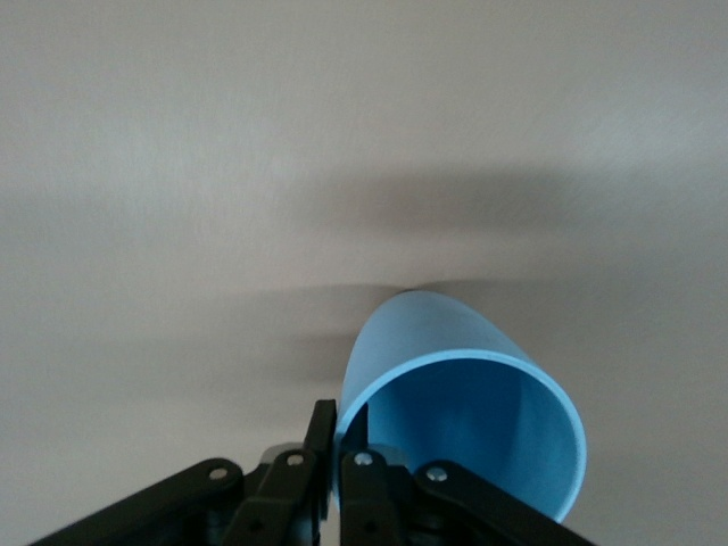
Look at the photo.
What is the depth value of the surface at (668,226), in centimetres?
Around 22.5 cm.

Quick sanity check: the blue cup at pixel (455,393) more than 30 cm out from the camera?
Nope.

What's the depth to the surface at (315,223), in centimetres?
Around 22.1 cm.

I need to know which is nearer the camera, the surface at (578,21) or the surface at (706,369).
The surface at (578,21).

